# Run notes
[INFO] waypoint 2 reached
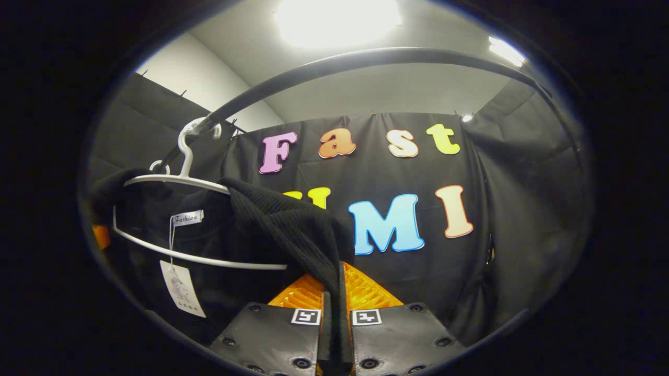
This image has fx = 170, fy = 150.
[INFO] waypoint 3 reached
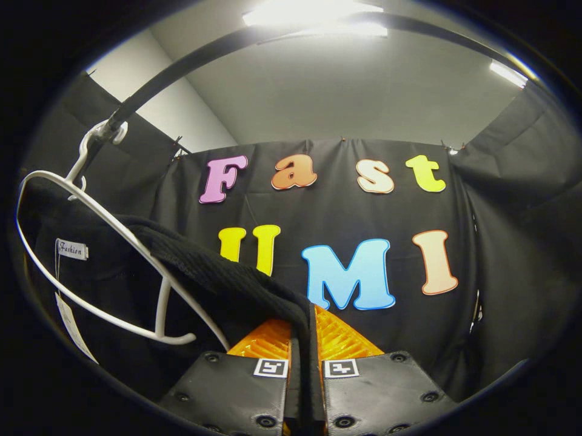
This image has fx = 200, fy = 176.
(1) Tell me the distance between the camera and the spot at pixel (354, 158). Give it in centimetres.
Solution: 93.3
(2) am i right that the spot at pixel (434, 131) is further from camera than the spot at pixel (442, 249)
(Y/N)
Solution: Y
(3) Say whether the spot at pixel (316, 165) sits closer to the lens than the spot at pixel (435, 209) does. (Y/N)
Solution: N
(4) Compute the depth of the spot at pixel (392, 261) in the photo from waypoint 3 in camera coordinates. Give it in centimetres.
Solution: 64.8
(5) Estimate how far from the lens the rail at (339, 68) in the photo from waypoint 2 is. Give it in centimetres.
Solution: 9.3
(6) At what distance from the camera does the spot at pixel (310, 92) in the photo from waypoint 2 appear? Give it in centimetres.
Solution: 195.2
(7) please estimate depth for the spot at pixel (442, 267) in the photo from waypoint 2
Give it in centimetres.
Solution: 60.5
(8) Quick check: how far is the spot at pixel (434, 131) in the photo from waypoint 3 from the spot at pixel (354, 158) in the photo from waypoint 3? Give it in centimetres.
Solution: 198.7
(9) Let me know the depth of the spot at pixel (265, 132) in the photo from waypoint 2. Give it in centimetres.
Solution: 114.6
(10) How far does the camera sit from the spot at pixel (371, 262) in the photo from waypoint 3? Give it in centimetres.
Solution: 67.1
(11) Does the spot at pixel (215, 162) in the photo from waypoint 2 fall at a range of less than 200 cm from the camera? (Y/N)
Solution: Y
